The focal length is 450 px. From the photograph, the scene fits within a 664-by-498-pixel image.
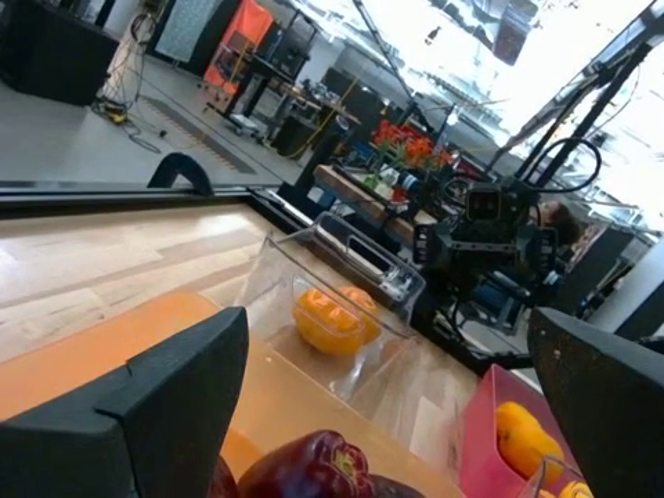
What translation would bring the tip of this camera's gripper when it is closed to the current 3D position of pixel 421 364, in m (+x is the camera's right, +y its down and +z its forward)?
(0.113, 0.146, 0.528)

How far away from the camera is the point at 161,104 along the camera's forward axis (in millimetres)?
5070

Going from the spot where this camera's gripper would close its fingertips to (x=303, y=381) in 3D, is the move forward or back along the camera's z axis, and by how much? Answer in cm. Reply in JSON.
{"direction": "forward", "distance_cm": 21.4}

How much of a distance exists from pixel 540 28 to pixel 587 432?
523.4cm

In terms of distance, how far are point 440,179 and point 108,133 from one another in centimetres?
266.1

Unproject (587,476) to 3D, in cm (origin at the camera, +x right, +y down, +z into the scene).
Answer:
(4.9, 4.4, 8.3)

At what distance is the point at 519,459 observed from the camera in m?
0.53

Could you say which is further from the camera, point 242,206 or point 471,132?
point 471,132

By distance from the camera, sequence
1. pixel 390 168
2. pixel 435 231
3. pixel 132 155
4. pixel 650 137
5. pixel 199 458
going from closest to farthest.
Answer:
1. pixel 199 458
2. pixel 435 231
3. pixel 390 168
4. pixel 132 155
5. pixel 650 137

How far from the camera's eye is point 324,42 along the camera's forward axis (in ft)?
16.79

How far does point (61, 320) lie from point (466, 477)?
0.39 m

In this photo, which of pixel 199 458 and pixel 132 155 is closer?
pixel 199 458

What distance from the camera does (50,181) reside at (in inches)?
93.02

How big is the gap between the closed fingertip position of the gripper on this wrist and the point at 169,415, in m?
0.06

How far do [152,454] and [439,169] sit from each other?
2.00 m

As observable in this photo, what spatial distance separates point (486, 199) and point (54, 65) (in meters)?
3.62

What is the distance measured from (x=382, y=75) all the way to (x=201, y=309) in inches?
200.23

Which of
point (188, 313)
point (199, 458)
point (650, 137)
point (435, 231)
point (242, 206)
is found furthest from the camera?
point (650, 137)

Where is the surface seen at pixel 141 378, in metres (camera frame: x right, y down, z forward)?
(-0.029, 0.020, 0.070)

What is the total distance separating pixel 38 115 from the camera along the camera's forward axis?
2989 millimetres

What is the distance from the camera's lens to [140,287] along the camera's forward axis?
423mm

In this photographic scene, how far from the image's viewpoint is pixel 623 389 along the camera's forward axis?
7.3 cm

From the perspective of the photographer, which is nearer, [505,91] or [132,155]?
[132,155]

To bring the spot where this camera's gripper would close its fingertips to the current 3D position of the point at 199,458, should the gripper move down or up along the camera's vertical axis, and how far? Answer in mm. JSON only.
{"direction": "down", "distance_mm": 18}

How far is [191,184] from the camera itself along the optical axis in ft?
2.27

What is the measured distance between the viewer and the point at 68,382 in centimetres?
25.5

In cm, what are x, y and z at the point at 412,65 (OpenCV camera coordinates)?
(89.6, -201.9, 490.4)
